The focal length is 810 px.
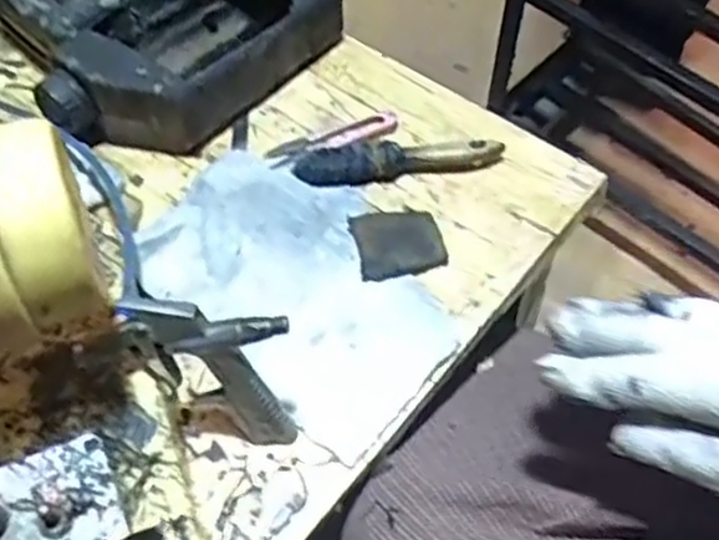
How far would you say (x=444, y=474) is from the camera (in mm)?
476

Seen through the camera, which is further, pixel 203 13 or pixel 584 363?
pixel 203 13

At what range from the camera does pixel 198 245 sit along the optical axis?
0.544m

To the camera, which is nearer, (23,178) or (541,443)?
(23,178)

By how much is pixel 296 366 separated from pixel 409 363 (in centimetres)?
7.1

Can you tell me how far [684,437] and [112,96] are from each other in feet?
1.401

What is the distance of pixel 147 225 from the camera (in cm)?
57.0

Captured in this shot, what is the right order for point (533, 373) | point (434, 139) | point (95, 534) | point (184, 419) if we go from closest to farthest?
point (95, 534), point (184, 419), point (533, 373), point (434, 139)

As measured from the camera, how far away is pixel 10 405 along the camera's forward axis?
1.445ft

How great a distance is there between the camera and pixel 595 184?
0.591 metres

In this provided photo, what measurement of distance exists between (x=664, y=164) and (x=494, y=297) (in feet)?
2.446

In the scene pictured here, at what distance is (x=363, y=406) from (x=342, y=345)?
0.043 metres

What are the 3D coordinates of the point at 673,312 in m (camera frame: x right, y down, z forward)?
(0.162, 0.022, 0.413)

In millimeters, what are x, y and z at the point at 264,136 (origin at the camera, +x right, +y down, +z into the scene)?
(-73, -103, 626)

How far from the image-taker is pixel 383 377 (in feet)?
1.657

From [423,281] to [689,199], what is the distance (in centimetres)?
77.4

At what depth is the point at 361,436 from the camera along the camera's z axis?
48.2 cm

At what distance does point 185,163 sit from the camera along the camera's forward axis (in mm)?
604

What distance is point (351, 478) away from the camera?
0.469 m

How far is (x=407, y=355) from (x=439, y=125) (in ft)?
0.675

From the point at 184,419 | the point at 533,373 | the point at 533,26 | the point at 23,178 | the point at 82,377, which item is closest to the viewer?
the point at 23,178

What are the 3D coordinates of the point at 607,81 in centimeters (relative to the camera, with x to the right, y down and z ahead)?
(41.0, -31.2, 131.8)

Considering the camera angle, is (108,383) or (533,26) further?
(533,26)
